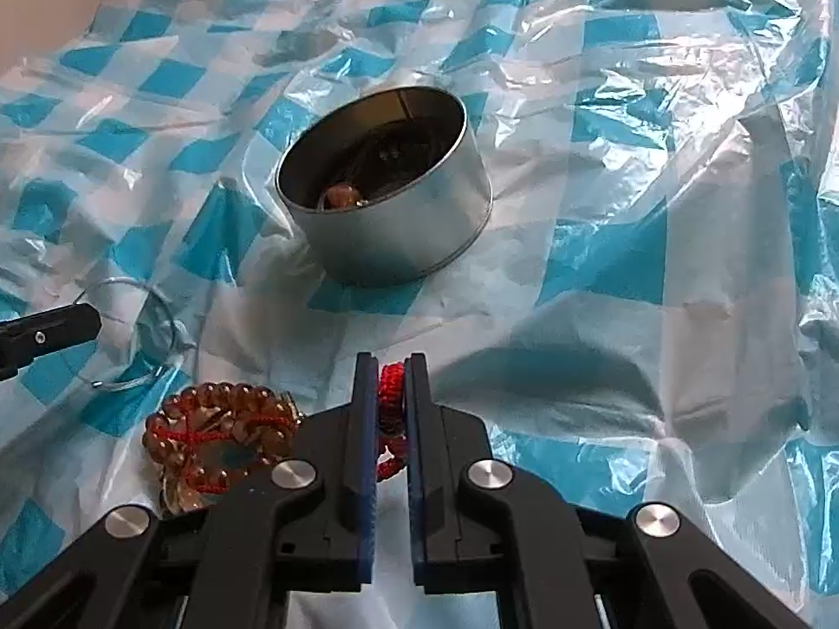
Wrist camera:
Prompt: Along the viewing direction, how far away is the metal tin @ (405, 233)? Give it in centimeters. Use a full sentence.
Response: Seen from the camera, the metal tin @ (405, 233) lies at a depth of 22.9cm.

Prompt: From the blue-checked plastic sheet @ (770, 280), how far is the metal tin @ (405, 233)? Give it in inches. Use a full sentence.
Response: distance from the blue-checked plastic sheet @ (770, 280) to the metal tin @ (405, 233) is roughly 5.9in

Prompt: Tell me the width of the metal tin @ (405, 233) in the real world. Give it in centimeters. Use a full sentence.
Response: The span of the metal tin @ (405, 233) from edge to edge is 8.7cm.

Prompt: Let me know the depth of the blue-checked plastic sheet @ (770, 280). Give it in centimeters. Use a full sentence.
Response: The blue-checked plastic sheet @ (770, 280) is at a depth of 15.3cm.

